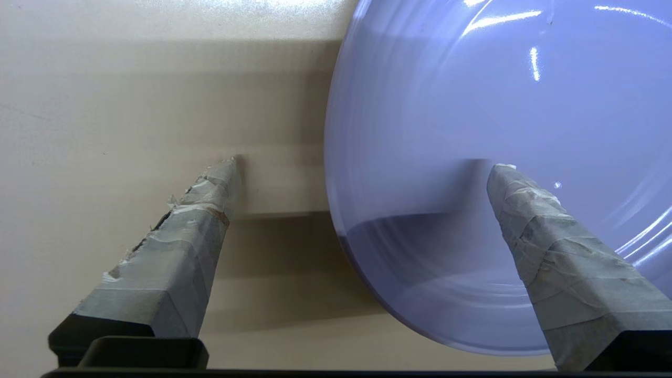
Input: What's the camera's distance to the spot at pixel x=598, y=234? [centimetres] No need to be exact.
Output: around 16 centimetres
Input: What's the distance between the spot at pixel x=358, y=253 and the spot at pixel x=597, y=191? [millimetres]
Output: around 117 millimetres
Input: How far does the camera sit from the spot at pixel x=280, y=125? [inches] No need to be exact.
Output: around 5 inches
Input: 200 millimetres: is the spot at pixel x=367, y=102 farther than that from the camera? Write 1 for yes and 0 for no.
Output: 0
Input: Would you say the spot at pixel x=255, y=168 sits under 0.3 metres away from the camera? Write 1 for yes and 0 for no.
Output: 1
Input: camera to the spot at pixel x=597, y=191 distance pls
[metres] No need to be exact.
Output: around 0.16 metres
